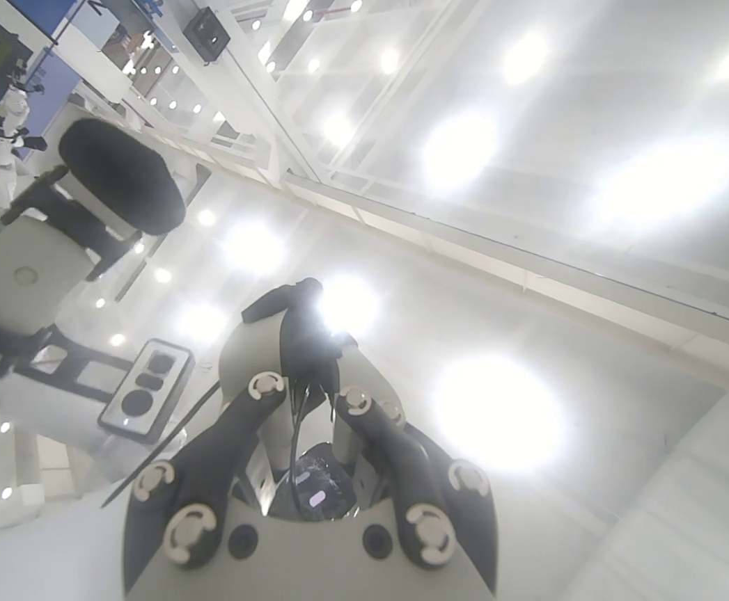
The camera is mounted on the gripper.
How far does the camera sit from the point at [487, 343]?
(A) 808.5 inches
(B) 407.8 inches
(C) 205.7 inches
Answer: C
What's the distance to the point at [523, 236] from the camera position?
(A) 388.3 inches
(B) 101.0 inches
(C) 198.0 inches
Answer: C
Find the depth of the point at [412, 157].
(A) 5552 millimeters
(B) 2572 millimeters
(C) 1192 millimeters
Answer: A
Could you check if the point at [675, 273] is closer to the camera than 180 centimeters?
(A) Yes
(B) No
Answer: B
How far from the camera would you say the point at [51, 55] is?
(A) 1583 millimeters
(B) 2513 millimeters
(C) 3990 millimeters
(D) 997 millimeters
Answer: C
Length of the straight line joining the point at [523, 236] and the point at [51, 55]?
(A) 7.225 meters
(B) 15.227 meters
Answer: A
